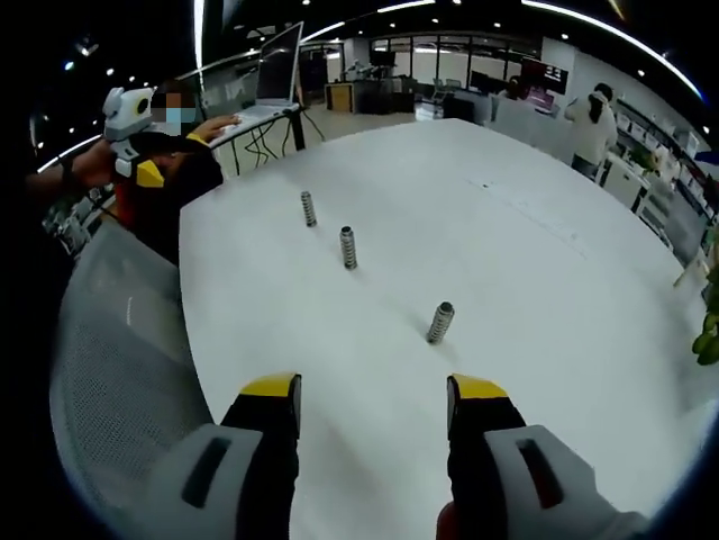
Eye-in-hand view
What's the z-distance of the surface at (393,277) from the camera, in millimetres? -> Roughly 284 millimetres.
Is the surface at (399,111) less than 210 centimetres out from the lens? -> No.
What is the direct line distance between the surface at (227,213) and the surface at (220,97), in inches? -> They're about 245.0 inches apart.
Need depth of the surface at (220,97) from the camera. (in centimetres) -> I'd estimate 368.0 centimetres.
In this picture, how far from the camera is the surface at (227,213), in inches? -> The camera is 16.4 inches from the surface at (227,213).
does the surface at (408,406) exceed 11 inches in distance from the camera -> No.
